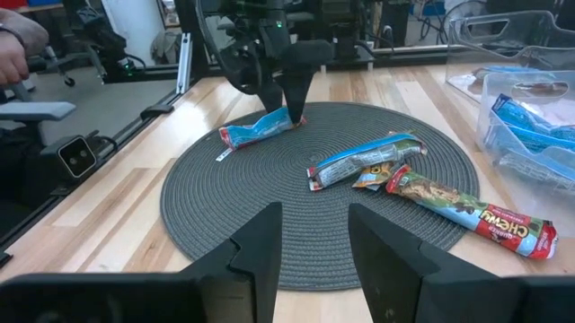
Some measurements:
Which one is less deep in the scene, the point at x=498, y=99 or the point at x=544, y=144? the point at x=544, y=144
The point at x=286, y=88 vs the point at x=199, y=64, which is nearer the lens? the point at x=286, y=88
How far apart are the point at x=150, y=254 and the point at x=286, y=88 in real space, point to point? 10.4 inches
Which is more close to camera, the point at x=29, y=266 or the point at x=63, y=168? the point at x=29, y=266
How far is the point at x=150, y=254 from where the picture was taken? 10.7 inches
